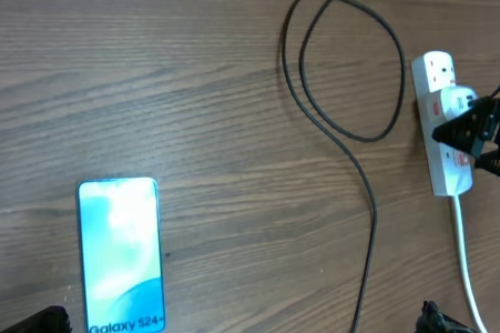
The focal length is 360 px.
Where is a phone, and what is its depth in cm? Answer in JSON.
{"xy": [118, 201], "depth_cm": 35.4}
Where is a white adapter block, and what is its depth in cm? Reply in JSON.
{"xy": [445, 98], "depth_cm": 47.5}
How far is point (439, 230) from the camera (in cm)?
54.1
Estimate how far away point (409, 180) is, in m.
0.518
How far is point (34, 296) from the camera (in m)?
0.332
